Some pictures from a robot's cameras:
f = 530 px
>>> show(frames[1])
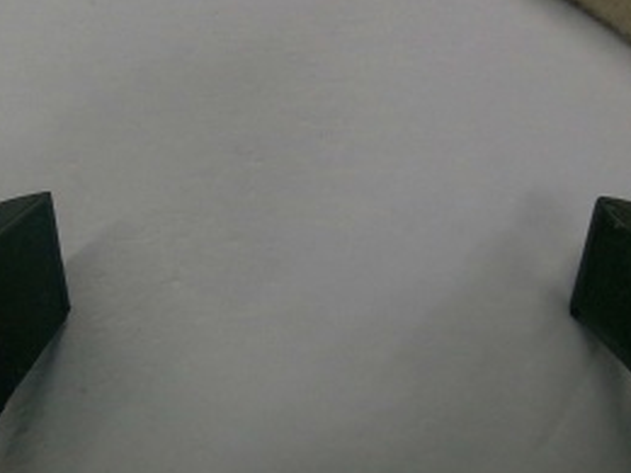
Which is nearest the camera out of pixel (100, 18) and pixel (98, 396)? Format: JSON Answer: {"estimate": "pixel (98, 396)"}
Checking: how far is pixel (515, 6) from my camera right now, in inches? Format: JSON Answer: {"estimate_in": 5.2}
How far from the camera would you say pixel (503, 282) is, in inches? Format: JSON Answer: {"estimate_in": 4.0}
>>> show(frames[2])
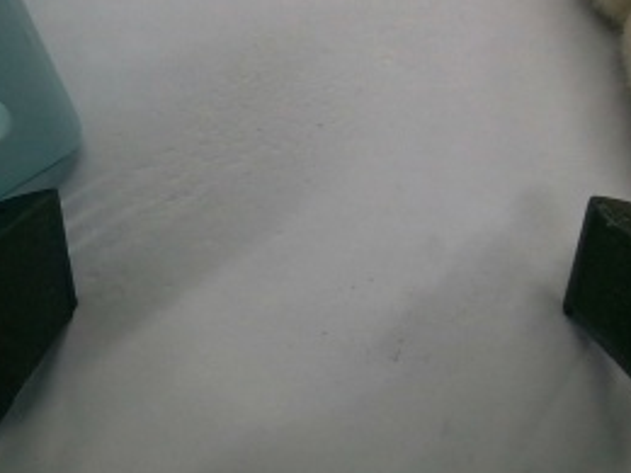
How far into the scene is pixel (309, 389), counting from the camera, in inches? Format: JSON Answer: {"estimate_in": 3.6}
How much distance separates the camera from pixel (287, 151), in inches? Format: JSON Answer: {"estimate_in": 4.3}
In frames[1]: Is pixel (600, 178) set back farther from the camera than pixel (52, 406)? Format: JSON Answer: {"estimate": true}
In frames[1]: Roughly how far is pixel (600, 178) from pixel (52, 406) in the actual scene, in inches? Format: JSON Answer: {"estimate_in": 4.6}
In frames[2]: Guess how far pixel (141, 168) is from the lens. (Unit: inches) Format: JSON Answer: {"estimate_in": 4.1}
